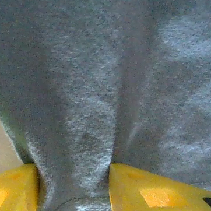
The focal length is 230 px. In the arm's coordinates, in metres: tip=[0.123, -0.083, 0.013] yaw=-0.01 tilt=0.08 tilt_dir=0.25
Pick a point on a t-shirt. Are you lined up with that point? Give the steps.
T-shirt: pixel (122, 53)
Spot straight below the gripper: (73, 175)
Gap right in the picture ~ 0.014 m
Gap up in the picture ~ 0.050 m
Picture right, in the arm's axes = (cos(yaw), sin(yaw)) = (cos(-0.01), sin(-0.01)) = (1.000, -0.010)
Picture up, in the arm's axes = (-sin(yaw), cos(yaw)) = (0.010, 1.000)
Move = gap right * picture right + gap up * picture up = 0.014 * (1.000, -0.010) + 0.050 * (0.010, 1.000) = (0.015, 0.050) m
Goal = tip + move = (0.123, -0.083) + (0.015, 0.050) = (0.138, -0.033) m
Length of the move = sqrt(0.015**2 + 0.050**2) = 0.052 m
Lined up (within 0.02 m)? 0.052 >= 0.02, so no
